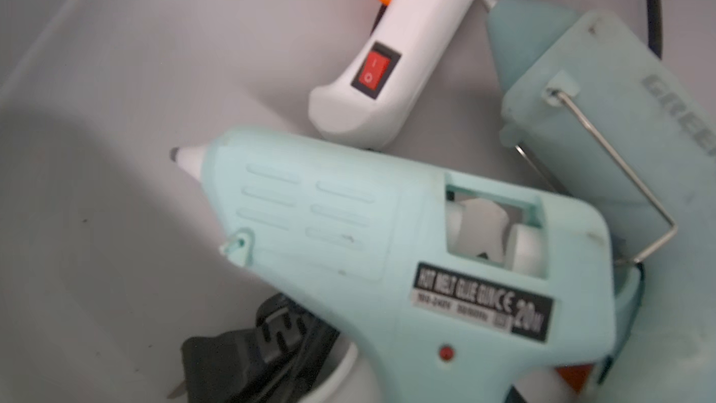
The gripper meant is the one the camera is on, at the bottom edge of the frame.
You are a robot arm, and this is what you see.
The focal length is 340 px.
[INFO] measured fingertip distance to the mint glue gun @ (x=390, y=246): 1.9 inches
